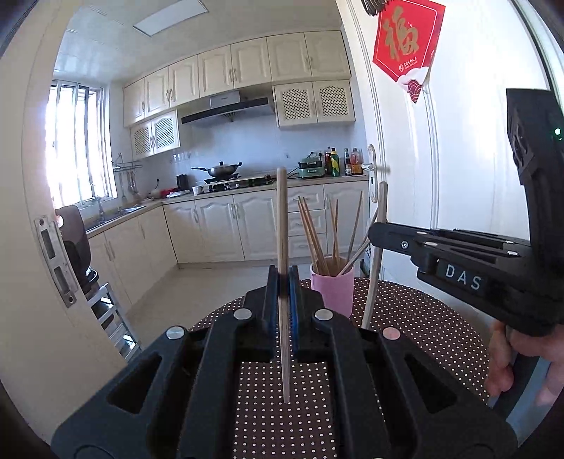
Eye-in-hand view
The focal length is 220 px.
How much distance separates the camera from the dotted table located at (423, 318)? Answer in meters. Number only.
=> 0.316
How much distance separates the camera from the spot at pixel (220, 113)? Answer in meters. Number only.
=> 1.782
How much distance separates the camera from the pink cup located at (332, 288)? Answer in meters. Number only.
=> 0.341
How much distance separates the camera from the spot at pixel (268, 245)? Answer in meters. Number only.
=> 1.994
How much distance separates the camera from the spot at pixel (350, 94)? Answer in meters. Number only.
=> 1.783
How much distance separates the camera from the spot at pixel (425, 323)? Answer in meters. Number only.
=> 0.303
